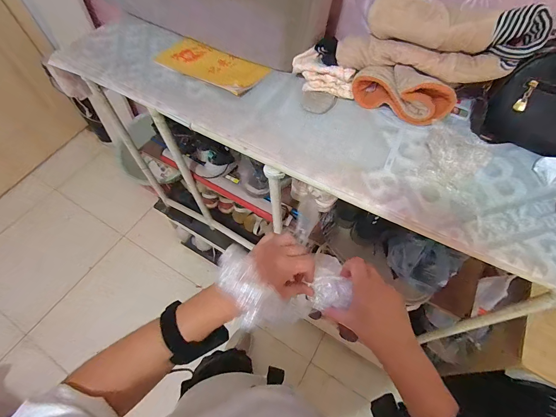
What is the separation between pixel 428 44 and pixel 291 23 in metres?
0.27

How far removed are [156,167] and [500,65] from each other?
1.25 meters

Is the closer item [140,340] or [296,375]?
[140,340]

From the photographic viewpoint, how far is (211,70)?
2.177 ft

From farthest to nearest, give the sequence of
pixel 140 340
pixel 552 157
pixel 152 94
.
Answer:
pixel 152 94 → pixel 552 157 → pixel 140 340

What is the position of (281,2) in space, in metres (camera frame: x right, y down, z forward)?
(0.007, -0.413, 0.575)

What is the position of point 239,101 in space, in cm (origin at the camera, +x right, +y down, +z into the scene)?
(-8.1, -22.7, 61.7)

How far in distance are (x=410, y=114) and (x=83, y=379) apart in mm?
661

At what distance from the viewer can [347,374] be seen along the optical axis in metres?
1.27

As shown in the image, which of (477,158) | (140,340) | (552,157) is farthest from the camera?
(552,157)

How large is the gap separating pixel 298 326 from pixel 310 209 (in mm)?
786

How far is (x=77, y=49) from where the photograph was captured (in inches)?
28.79

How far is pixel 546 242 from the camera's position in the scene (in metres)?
0.46

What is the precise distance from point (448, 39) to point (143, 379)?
0.67 m

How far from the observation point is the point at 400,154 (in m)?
0.55

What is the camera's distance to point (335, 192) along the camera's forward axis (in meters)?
0.52

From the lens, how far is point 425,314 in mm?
962

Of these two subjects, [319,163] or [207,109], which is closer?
[319,163]

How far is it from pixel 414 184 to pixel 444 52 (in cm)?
24.4

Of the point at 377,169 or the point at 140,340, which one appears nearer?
the point at 140,340

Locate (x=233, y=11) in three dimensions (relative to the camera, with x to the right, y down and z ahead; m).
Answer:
(-0.095, -0.426, 0.625)

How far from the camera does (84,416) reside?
0.960 ft

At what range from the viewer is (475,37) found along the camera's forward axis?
1.517ft
